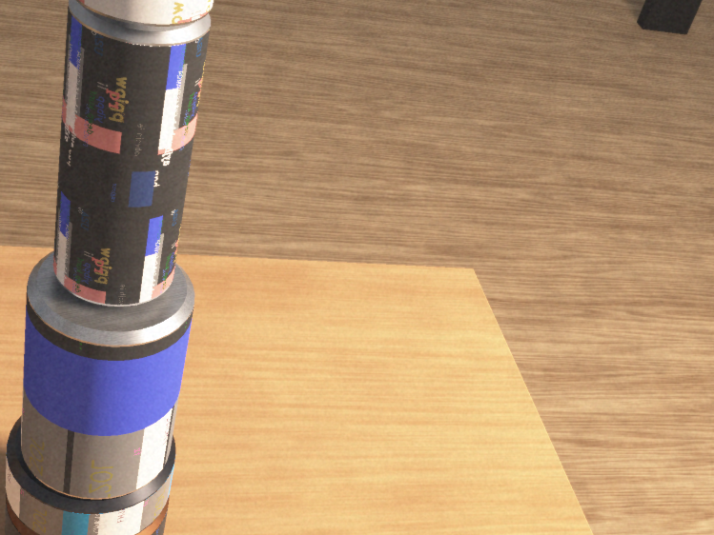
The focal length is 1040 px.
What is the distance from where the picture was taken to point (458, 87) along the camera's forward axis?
8.920ft

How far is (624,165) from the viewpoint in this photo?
2.581 m

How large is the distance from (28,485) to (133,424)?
0.074m

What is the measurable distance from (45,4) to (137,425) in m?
2.313

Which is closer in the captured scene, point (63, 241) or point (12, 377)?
point (63, 241)

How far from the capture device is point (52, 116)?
218.4 centimetres

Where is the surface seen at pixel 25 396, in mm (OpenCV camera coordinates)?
(-156, 61, 488)

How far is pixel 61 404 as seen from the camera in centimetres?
46.6

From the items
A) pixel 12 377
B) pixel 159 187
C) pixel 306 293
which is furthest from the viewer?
pixel 306 293

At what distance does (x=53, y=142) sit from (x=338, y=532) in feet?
5.466

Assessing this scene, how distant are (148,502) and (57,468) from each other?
0.176 ft

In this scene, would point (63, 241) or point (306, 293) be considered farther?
point (306, 293)

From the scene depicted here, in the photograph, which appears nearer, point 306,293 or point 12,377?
point 12,377

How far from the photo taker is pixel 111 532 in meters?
0.520

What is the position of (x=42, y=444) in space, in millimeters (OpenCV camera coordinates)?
(-148, 83, 488)

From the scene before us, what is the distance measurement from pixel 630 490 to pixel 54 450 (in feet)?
4.493

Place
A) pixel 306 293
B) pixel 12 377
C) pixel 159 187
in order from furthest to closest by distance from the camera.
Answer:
1. pixel 306 293
2. pixel 12 377
3. pixel 159 187

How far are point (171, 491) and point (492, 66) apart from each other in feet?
7.906

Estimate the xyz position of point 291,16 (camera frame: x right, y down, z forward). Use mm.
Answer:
(-179, -682, 2833)

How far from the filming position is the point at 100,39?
1.233 ft

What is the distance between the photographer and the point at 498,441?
703 mm

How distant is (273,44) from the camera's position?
105.40 inches

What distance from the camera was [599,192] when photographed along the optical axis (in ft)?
8.017
